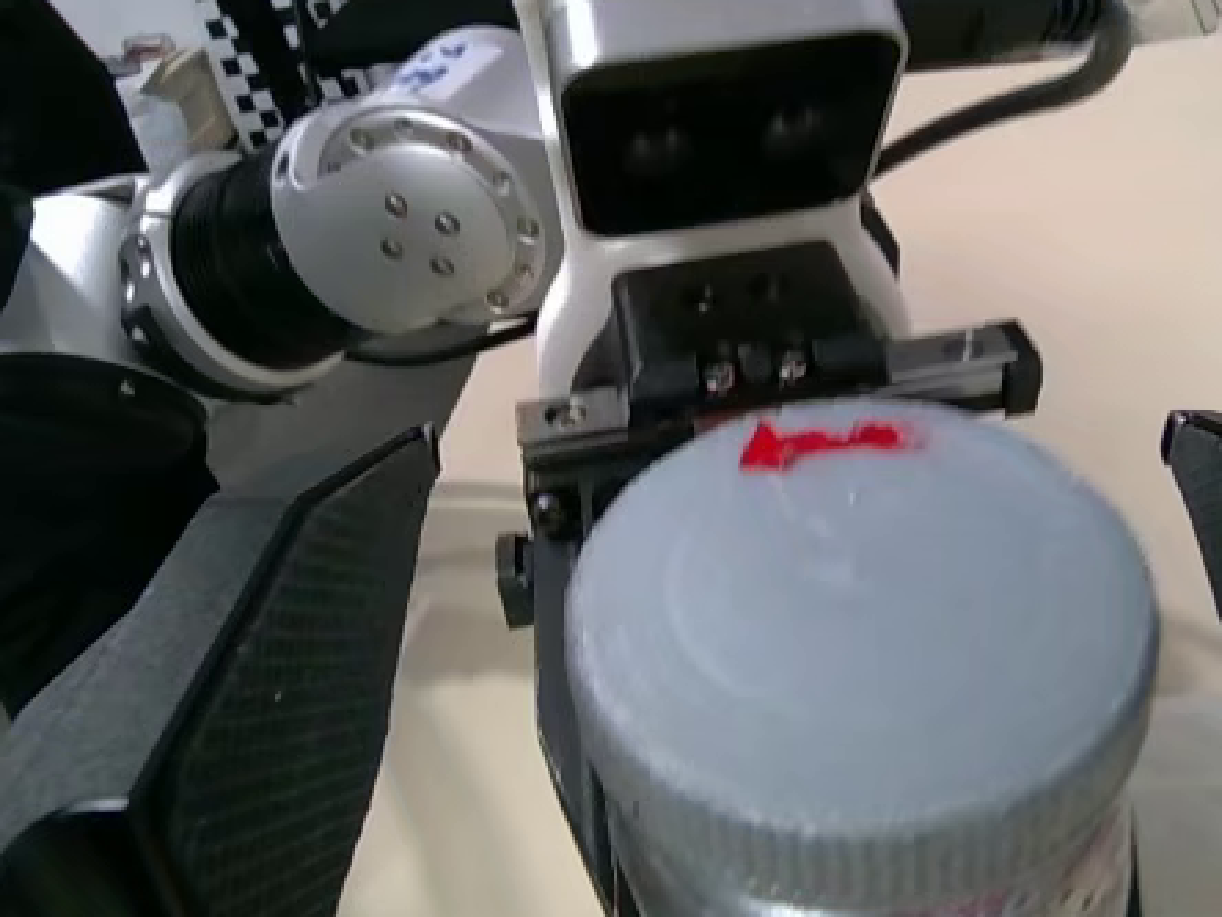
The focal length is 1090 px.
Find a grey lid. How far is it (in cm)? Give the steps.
Location: (862, 665)
Edge pixels: (568, 654), (1154, 654)
Size in the image = 1154 - 568 = 586 px
Real size: about 4.1 cm
Distance from the camera = focal length * real size / size in the image = 1090 * 4.1 / 586 = 7.6 cm
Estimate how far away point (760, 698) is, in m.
0.07
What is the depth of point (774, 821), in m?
0.07
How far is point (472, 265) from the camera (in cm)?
24.0
